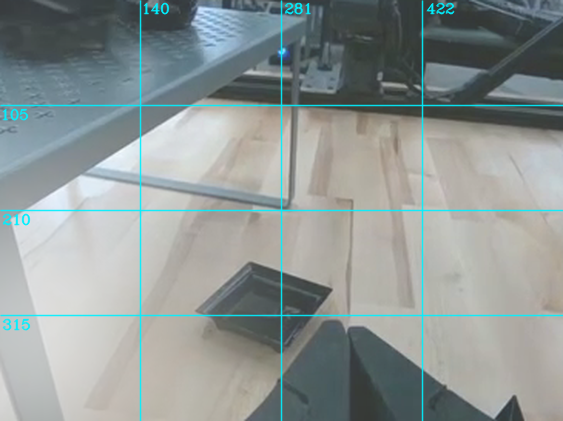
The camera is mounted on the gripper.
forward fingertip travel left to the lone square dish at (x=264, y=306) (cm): 19.5
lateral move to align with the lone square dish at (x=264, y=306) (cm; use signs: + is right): -3.8
